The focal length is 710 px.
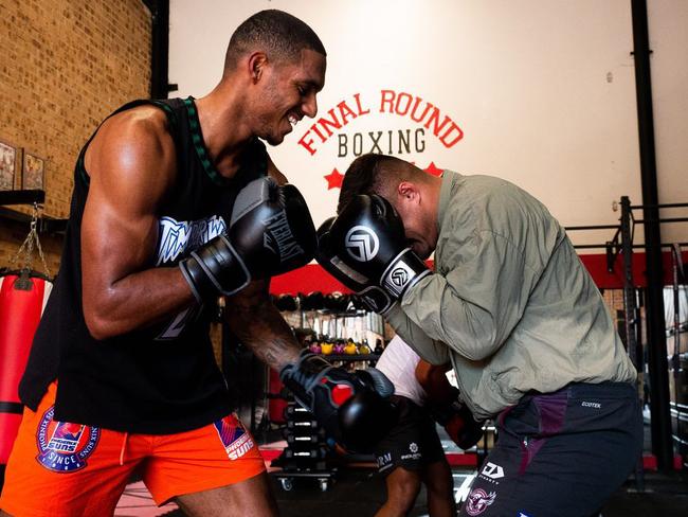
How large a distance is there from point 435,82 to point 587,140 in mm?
1600

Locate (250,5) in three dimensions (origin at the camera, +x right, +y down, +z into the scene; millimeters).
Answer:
(-1022, -2754, 7766)

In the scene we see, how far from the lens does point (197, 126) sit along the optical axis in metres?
1.90

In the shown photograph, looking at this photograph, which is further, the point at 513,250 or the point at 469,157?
the point at 469,157

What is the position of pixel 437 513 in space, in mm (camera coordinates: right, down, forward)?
(454, 1233, 3449)

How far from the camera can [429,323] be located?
1.87 metres

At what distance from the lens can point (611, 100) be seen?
6793mm

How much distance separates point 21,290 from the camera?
3906 millimetres

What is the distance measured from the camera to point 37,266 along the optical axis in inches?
215

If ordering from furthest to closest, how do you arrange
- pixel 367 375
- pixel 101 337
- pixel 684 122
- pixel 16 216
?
1. pixel 684 122
2. pixel 16 216
3. pixel 367 375
4. pixel 101 337

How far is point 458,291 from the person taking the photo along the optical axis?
1.83 meters

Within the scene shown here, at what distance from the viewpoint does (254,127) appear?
2.00 m

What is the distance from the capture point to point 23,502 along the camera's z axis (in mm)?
1664

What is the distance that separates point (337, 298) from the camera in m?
6.43

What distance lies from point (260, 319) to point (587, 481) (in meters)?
1.04

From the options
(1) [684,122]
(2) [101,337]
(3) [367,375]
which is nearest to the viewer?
(2) [101,337]

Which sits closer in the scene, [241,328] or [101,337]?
[101,337]

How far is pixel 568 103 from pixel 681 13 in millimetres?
1354

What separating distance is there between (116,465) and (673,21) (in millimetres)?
6851

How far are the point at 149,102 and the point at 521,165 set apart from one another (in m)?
5.52

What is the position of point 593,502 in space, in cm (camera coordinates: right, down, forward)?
(63, 61, 179)

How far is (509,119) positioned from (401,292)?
5417mm

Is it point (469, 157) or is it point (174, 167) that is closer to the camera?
point (174, 167)
